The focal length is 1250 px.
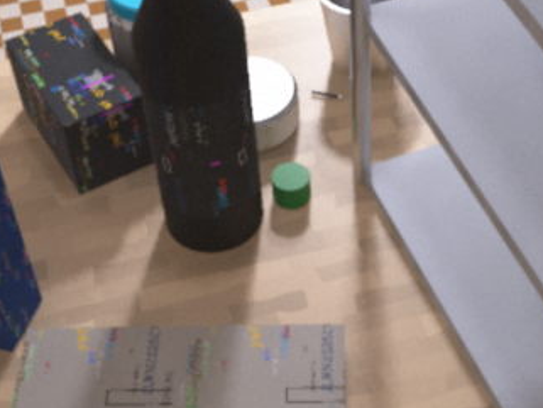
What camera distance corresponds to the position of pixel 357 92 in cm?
91.0

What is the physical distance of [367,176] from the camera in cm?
97.3

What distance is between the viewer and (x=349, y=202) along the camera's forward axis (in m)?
0.97

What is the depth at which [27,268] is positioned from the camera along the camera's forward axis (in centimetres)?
89.3

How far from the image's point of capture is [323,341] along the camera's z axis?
846 mm

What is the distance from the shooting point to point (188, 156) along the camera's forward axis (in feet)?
2.86

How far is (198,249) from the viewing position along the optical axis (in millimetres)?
947

